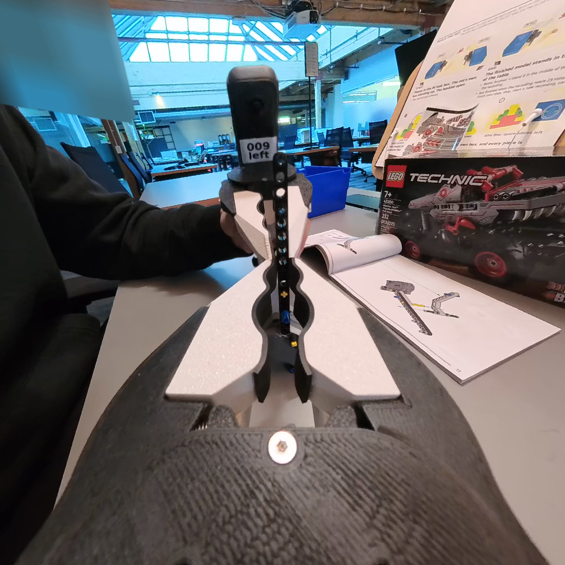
Where along the depth axis is the open instruction booklet at pixel 413,308, counting from the camera?

0.266 meters

Looking at this photo, what's the depth of the spot at pixel 103,396?

0.211 meters

How far into the scene is the spot at pixel 454,189, counting from the camera?

0.288 meters

